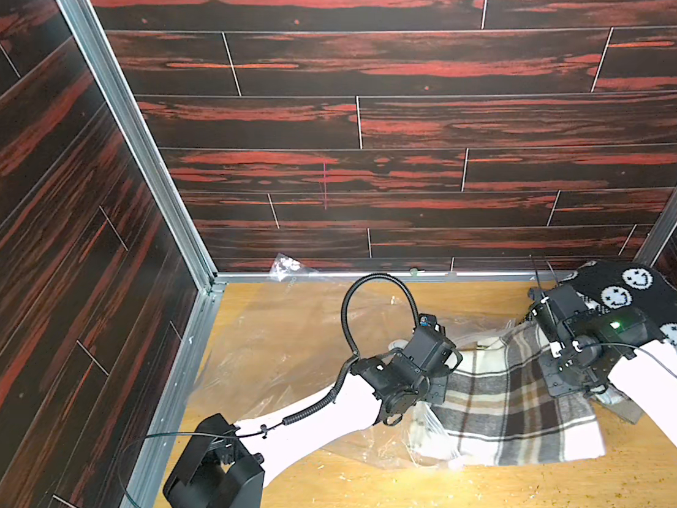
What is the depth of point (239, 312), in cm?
114.9
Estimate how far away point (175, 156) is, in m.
0.977
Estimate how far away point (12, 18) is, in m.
0.652
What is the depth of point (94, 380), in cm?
80.6
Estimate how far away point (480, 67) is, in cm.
82.0
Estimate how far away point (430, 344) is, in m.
0.635
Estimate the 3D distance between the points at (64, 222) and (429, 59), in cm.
68.6
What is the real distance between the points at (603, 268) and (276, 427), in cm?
89.5
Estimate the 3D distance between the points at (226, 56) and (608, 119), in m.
0.744
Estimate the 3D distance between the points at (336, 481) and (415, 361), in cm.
38.6
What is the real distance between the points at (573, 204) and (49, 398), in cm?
111.2
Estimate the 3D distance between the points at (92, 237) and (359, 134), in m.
0.539
